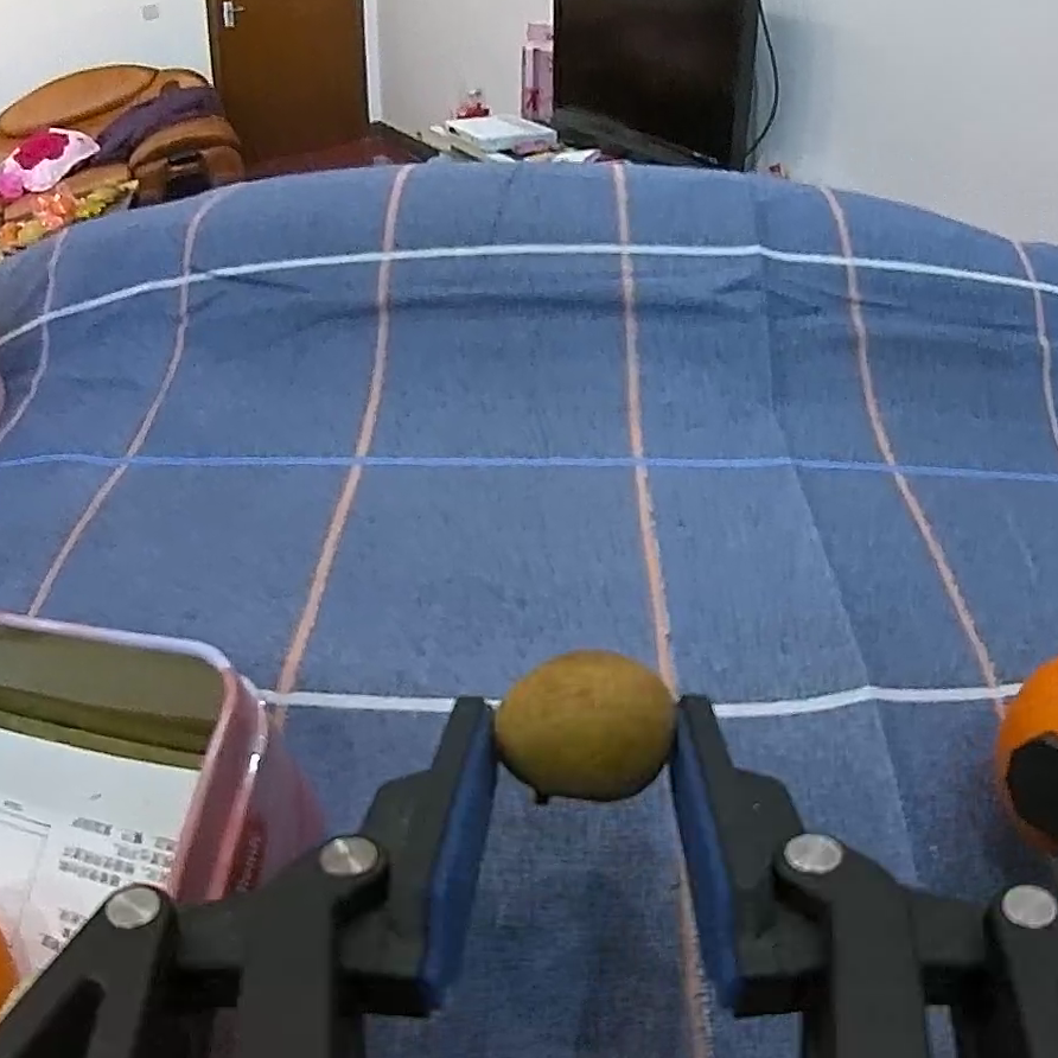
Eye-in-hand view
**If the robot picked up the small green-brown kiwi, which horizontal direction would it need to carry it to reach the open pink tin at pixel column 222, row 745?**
Left

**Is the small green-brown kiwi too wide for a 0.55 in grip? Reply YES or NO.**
YES

